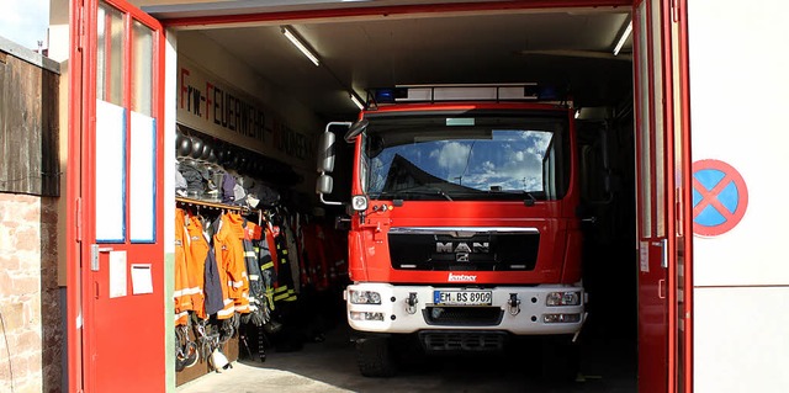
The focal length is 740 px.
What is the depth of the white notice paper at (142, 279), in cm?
532.4
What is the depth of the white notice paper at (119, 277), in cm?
502.7
